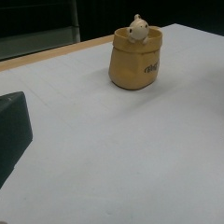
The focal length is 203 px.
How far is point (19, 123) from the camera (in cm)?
7.6
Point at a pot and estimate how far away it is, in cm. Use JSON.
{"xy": [135, 58], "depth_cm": 29.1}
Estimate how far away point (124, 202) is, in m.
0.172
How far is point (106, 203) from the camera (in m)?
0.170
